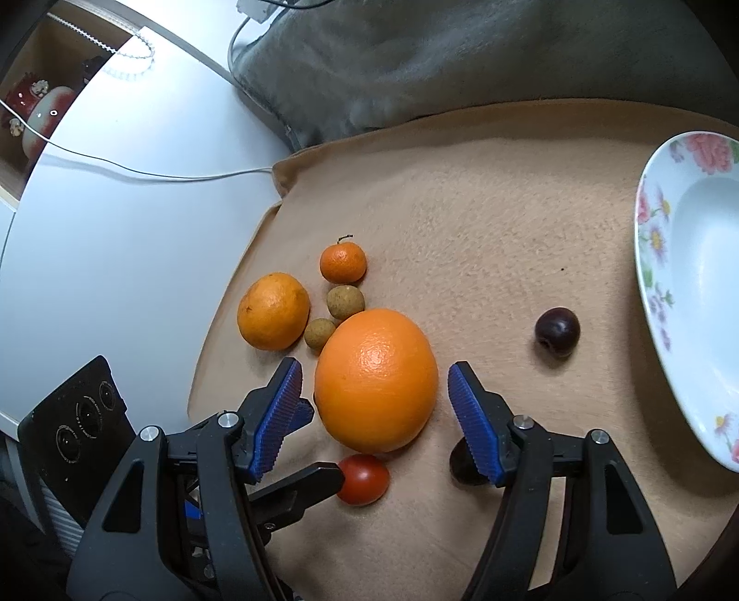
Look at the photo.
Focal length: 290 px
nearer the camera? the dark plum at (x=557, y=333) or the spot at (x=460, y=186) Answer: dark plum at (x=557, y=333)
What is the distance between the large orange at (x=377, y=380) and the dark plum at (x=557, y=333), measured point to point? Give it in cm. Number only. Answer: 8.4
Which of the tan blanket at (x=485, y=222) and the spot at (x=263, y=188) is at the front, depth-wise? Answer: tan blanket at (x=485, y=222)
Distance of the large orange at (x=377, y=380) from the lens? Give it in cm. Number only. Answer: 11.8
